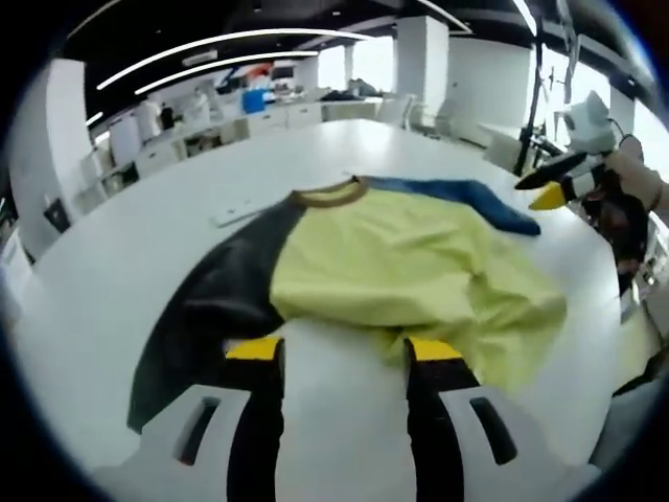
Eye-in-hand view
Between the spot at <191, 378> and the spot at <401, 120>, the one lying at greater depth is the spot at <401, 120>.
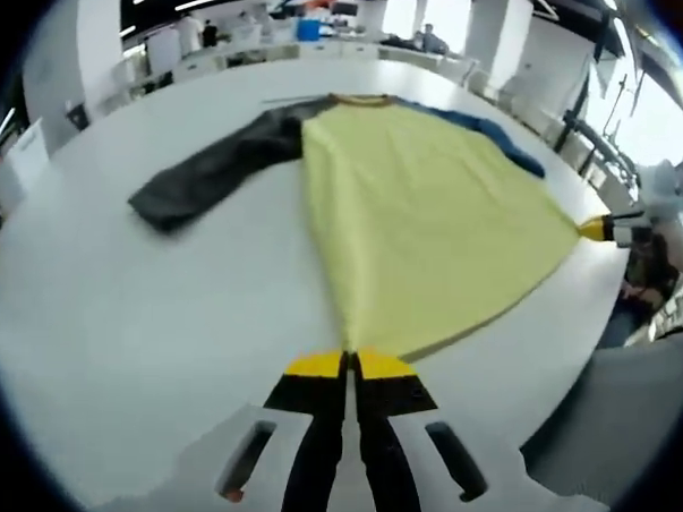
Between the spot at <267, 301> and the spot at <447, 100>, the one lying at greater depth is the spot at <447, 100>.
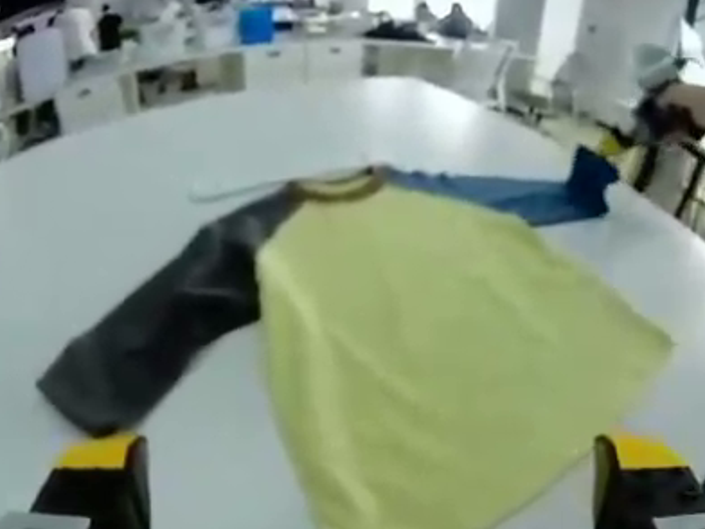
Between the spot at <322, 326> and the spot at <135, 175>, the one lying at greater depth is the spot at <135, 175>.
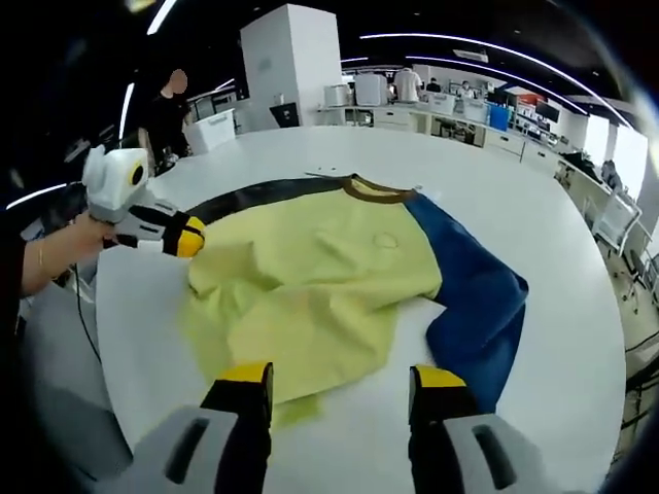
Between the spot at <205, 305> and the spot at <360, 85>, the one lying at greater depth is the spot at <360, 85>.
